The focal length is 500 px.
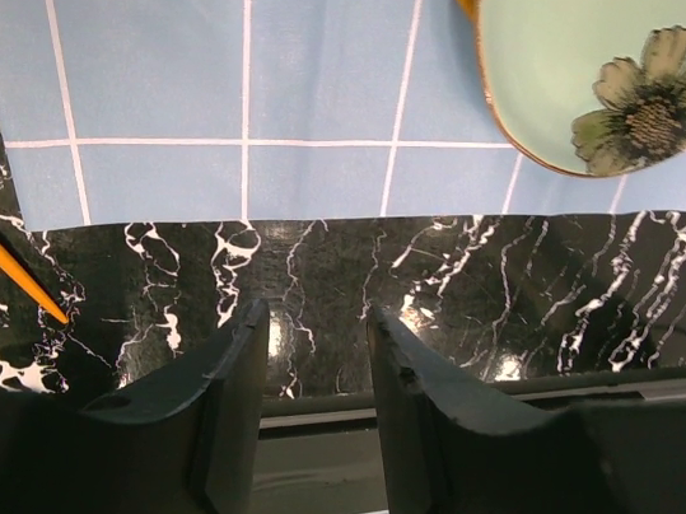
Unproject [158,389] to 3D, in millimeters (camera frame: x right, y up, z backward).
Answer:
(-30, -22, -80)

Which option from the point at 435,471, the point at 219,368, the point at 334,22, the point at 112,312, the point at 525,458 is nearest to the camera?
the point at 525,458

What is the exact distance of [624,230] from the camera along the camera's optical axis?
361 mm

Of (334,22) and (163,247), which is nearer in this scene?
(334,22)

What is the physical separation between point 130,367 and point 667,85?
14.58 inches

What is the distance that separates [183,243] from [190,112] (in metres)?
0.08

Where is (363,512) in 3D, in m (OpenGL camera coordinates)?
(0.019, -0.244, -0.476)

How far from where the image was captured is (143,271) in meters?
0.28

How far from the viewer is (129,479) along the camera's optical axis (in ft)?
0.17

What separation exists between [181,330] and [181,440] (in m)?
0.27

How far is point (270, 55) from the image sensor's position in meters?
0.24

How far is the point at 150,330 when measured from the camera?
12.08 inches

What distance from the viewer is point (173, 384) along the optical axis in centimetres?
8.3

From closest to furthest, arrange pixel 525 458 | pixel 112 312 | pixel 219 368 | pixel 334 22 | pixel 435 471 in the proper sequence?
pixel 525 458
pixel 435 471
pixel 219 368
pixel 334 22
pixel 112 312

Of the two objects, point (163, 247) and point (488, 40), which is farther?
point (163, 247)

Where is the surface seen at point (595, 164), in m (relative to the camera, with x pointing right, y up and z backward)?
(0.148, 0.054, -0.295)

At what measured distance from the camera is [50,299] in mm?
276

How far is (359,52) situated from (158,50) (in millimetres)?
96

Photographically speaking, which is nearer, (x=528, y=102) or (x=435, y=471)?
(x=435, y=471)

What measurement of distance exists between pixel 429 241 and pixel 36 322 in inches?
9.61

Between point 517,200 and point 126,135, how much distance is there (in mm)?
234

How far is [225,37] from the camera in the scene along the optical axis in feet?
0.74

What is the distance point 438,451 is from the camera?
0.215 ft
